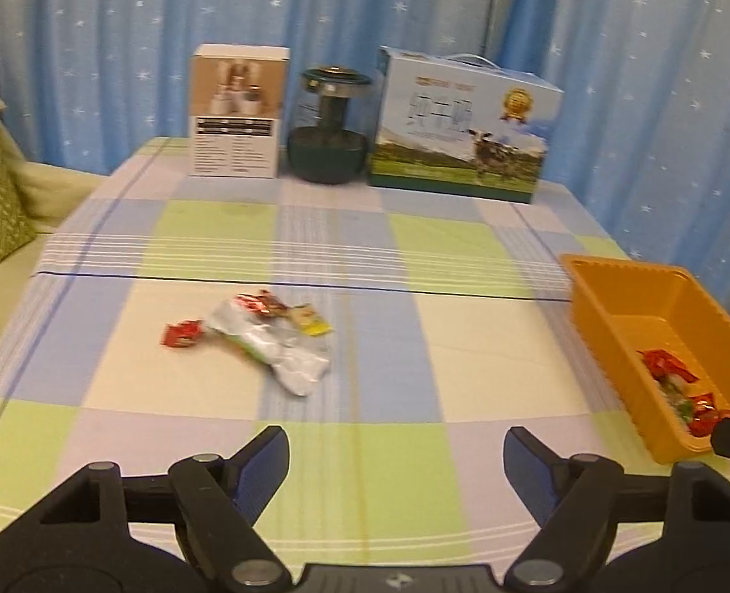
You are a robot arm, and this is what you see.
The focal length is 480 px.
Prompt: Okay, the surface at (637, 451) versus the surface at (501, 121): which one's closer to the camera? Tell me briefly.
Response: The surface at (637, 451), I think.

Prompt: Identify the one closer to the camera: the surface at (188, 354) or the surface at (709, 181). Tell me briefly.
Response: Looks like the surface at (188, 354).

Prompt: What's the distance to the surface at (379, 312) from the camera position? A rough figure will do. Tell me briefly.
Response: Somewhere near 19in.

Prompt: Tell me if the surface at (402, 287) is nearer to the camera than 10in.
Response: No.

Prompt: Can you tell how far the surface at (295, 287) is from the camera? A rough figure will do. Tell me briefly.
Response: 19in or so.

Prompt: how far between the surface at (637, 451) and the surface at (379, 312)
A rough figure will do. Tell me briefly.
Response: Somewhere around 11in.

Prompt: Between the surface at (402, 287) and the surface at (295, 287), what's the distance? A rough figure will do. Answer in a sentence.
Response: I'd say 4in.

Prompt: How far would I have to move to get from the surface at (709, 181) to the surface at (188, 354) in a straight line? A rough figure will do. Answer in a sentence.
Response: It comes to 41in.

